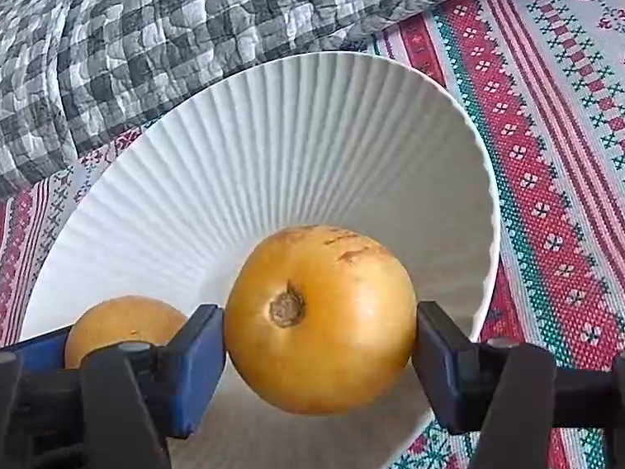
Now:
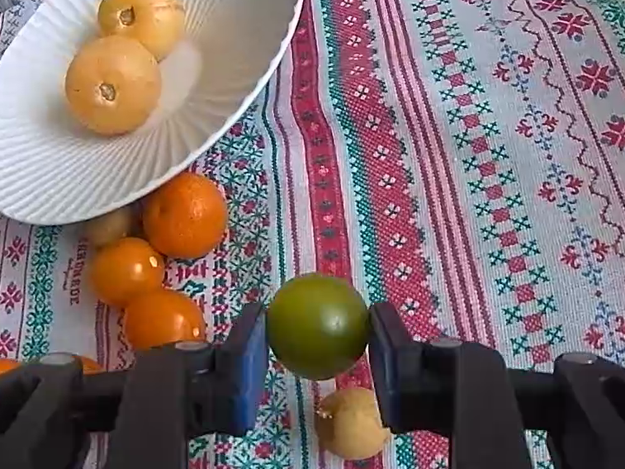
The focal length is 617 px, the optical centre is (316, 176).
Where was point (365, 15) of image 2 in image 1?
[561, 201]
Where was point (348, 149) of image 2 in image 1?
hidden
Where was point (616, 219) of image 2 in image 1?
out of view
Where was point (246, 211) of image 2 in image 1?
out of view
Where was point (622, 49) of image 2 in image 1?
out of view
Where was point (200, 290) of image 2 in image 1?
out of view
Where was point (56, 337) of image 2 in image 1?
out of view
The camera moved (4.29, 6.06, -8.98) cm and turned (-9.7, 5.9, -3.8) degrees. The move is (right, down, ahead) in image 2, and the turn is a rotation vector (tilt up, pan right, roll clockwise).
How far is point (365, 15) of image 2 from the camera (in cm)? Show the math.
Match in image 1: (561, 201)
Lens distortion: too large to triangulate
Estimated depth ≈ 31.0 cm
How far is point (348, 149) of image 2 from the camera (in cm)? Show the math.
Match in image 1: hidden, so can't triangulate
Estimated depth ≈ 27.3 cm
